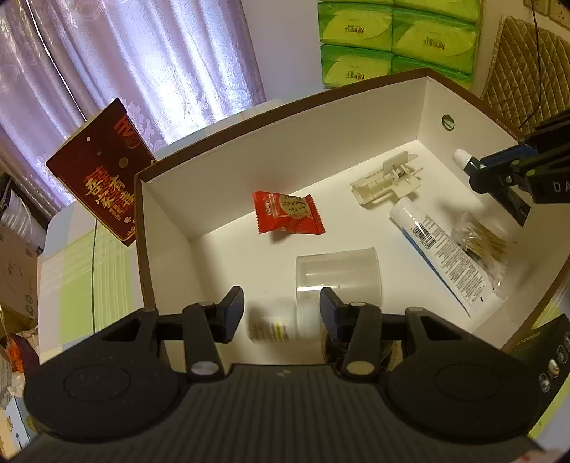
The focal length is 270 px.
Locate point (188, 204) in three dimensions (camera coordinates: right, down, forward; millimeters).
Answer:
(-95, -24, 256)

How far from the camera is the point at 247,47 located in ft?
3.288

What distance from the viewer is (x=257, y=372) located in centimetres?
5.9

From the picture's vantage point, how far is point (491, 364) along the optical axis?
0.158 ft

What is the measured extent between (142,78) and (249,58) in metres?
0.501

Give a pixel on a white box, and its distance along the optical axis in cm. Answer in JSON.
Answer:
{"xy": [321, 142], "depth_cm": 26.8}

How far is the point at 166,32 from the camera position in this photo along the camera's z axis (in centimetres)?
81.6

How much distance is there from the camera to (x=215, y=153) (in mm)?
226

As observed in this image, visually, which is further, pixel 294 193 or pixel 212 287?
pixel 294 193

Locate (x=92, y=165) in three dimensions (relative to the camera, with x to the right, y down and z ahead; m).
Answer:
(-0.192, -0.063, 0.212)

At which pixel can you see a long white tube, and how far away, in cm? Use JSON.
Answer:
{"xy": [438, 256], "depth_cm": 22.2}

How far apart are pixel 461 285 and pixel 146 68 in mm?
1288

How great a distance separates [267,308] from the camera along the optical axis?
24.3cm

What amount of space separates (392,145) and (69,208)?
563mm

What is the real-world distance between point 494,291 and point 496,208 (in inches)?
4.08

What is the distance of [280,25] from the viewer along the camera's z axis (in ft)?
2.309

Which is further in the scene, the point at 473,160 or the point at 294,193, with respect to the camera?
the point at 294,193

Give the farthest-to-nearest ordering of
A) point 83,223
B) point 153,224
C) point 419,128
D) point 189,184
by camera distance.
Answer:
point 83,223 > point 419,128 > point 189,184 > point 153,224

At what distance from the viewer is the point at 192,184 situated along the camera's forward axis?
0.241m
